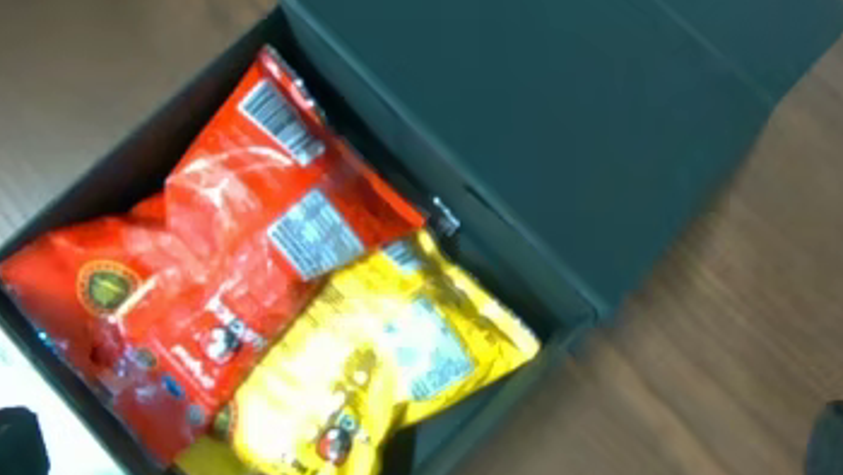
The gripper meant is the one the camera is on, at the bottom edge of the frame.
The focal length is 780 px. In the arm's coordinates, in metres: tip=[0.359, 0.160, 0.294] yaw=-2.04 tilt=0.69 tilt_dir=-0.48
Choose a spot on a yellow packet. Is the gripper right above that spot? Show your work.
Yellow packet: pixel (403, 341)
Spot straight below the gripper: (410, 408)
Error right in the image ~ -0.004 m
Error up in the image ~ 0.029 m
Image right, in the arm's axes = (cos(yaw), sin(yaw)) = (cos(-2.04), sin(-2.04)) = (-0.452, -0.892)
Image up, in the arm's axes = (-sin(yaw), cos(yaw)) = (0.892, -0.452)
Move = error right * image right + error up * image up = -0.004 * (-0.452, -0.892) + 0.029 * (0.892, -0.452) = (0.028, -0.010) m
New position = tip + move = (0.359, 0.160) + (0.028, -0.010) = (0.387, 0.150) m
Length of the move = sqrt(0.028**2 + (-0.010)**2) = 0.030 m
Lined up (within 0.02 m)? 0.030 >= 0.02, so no
